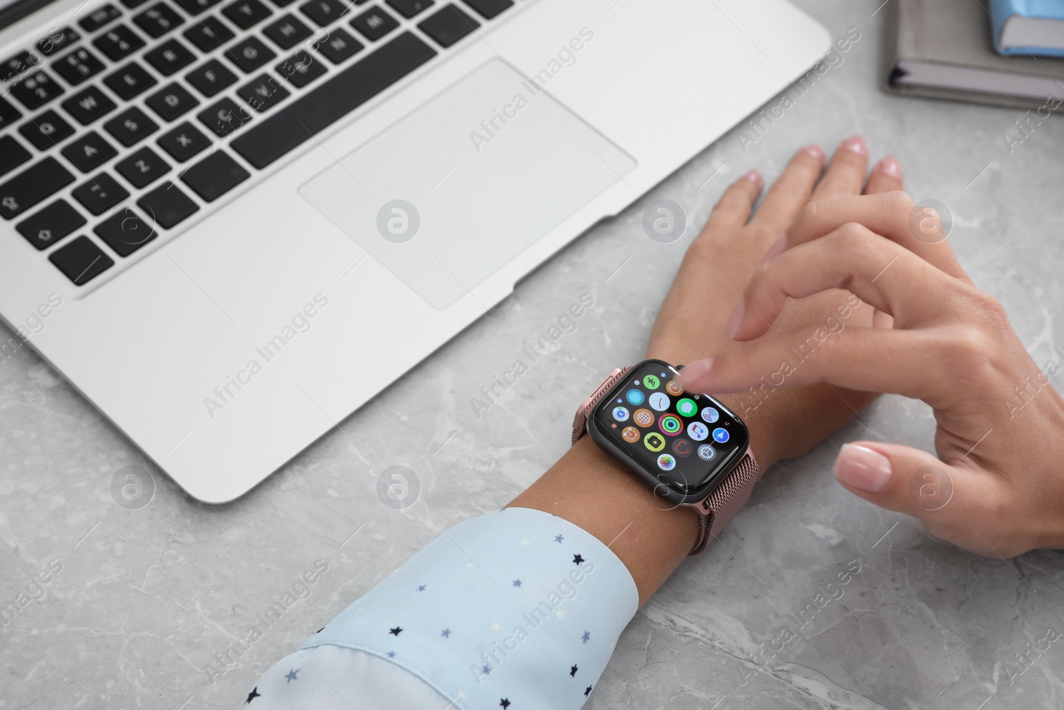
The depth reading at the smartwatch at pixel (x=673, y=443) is 0.348 m.
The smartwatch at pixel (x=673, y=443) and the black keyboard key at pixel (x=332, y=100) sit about 0.157 m from each other.
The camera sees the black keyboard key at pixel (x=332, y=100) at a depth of 0.397 m.
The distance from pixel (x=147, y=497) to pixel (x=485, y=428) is 0.101 m.
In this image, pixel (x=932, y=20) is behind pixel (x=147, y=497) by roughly 0.078 m.
